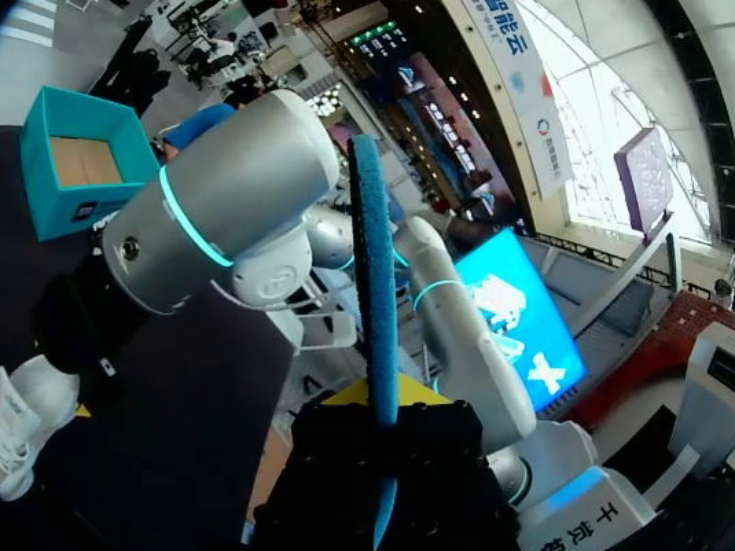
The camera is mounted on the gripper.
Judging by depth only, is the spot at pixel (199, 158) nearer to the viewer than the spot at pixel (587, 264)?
Yes.
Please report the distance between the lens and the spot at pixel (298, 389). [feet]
7.3
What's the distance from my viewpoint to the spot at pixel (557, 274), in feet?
10.4
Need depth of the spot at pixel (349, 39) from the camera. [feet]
20.1
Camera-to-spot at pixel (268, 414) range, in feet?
2.2
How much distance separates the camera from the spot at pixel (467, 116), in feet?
21.8
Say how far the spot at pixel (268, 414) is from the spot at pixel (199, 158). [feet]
2.3
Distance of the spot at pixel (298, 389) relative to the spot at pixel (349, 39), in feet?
27.7
